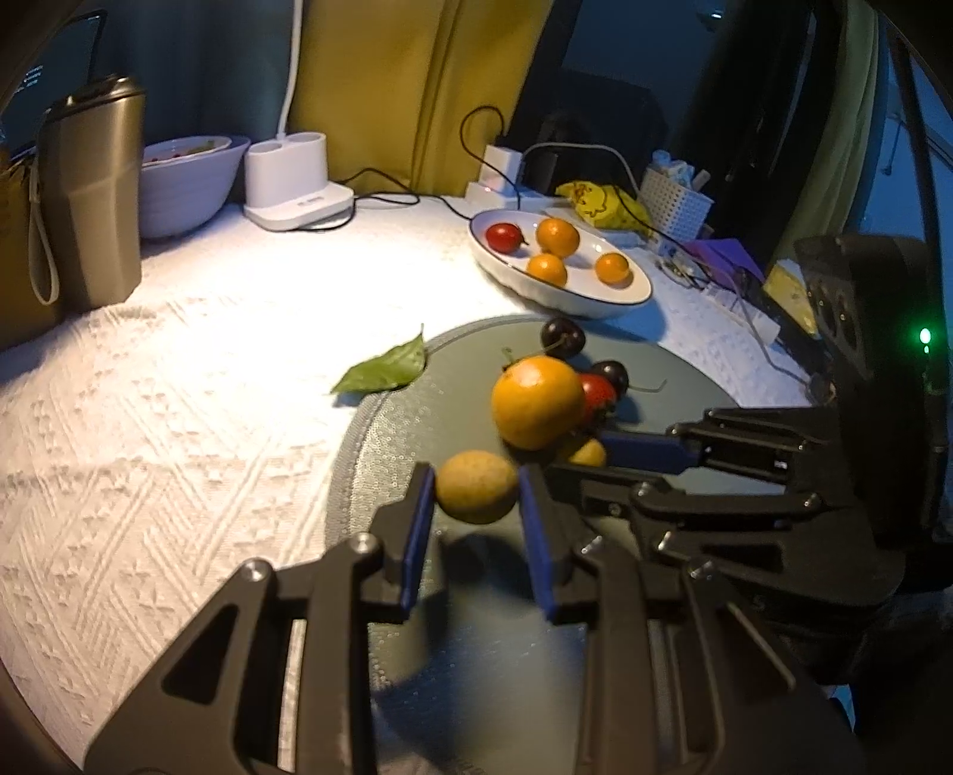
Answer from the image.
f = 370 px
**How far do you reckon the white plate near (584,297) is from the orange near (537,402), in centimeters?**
13 centimeters.

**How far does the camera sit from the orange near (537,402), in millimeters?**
146 millimeters.

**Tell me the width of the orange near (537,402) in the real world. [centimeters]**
4 centimeters.

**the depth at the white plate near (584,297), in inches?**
10 inches.

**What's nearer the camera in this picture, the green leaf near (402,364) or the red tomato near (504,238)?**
The green leaf.

